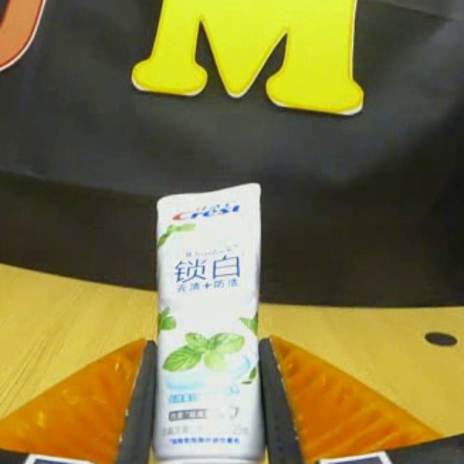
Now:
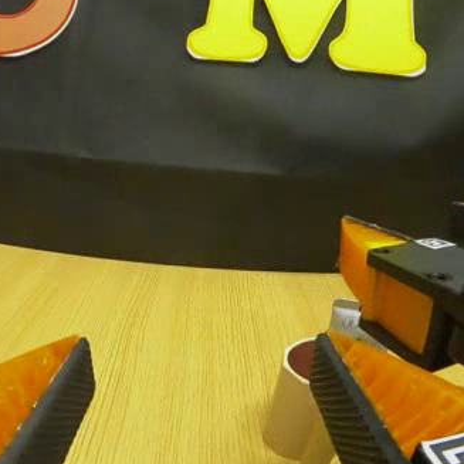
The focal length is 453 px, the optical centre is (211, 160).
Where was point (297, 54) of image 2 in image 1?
[235, 89]
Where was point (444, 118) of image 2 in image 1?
[379, 156]
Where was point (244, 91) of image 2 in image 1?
[183, 122]
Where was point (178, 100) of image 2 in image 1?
[120, 127]
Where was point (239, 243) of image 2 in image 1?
hidden
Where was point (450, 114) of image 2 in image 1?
[385, 152]
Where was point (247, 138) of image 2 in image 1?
[181, 166]
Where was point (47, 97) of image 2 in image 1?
[2, 117]
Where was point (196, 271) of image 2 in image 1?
[127, 290]
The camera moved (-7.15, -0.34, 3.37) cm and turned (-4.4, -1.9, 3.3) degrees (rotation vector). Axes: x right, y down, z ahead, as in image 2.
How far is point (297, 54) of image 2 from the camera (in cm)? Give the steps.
Same point in image 1: (235, 89)
Lens distortion: too large to triangulate
Depth by eye: about 59.7 cm
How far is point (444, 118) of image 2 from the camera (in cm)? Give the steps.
Same point in image 1: (379, 156)
Lens distortion: too large to triangulate
Depth by eye: about 59.6 cm
